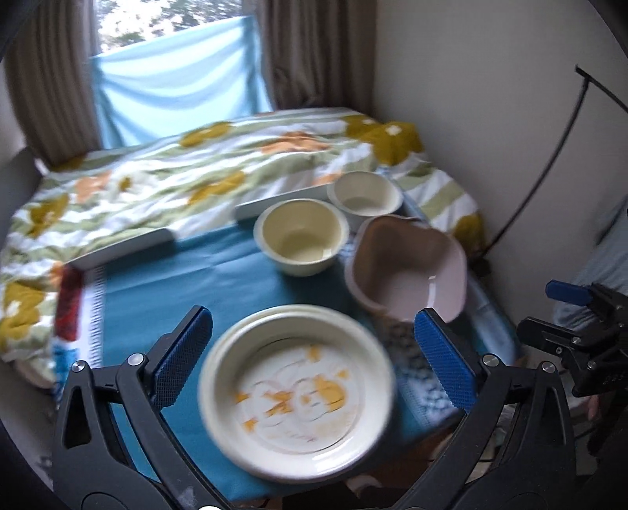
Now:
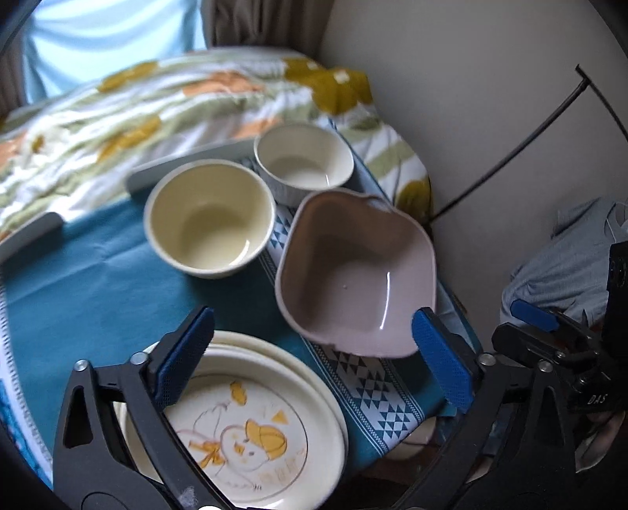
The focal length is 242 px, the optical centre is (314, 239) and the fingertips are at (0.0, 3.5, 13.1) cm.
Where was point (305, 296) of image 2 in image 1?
[369, 291]
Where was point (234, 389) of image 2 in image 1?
[312, 349]
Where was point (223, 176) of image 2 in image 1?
[309, 209]
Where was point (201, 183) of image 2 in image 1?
[294, 214]
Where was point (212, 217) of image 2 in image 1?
[300, 238]
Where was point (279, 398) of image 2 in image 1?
[346, 358]
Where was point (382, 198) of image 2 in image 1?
[422, 220]
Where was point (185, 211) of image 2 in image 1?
[283, 233]
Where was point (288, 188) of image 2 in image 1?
[355, 216]
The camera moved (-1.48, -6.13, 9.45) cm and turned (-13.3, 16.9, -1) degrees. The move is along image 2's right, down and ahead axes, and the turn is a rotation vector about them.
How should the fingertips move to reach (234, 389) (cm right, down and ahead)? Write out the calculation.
In image 1: (312, 349)
Lens distortion: too large to triangulate
Depth by eye: about 16.4 cm
Right of the camera: about -6.6 cm
Down from the camera: about 12.4 cm
Offset = (right, down, depth) - fingertips = (-6.6, 12.4, 16.4) - (0.0, 3.5, 13.1) = (-6.6, 8.9, 3.3) cm
Is that point where the fingertips would close? no
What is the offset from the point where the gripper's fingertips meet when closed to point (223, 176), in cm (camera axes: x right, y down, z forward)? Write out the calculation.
In image 1: (309, 209)
Lens distortion: too large to triangulate
Depth by eye: about 22.3 cm
Right of the camera: about -9.0 cm
Down from the camera: about -6.3 cm
Offset = (right, down, depth) - fingertips = (-9.0, -6.3, 22.3) - (0.0, 3.5, 13.1) = (-9.0, -9.8, 9.2) cm
Is that point where the fingertips would close? no
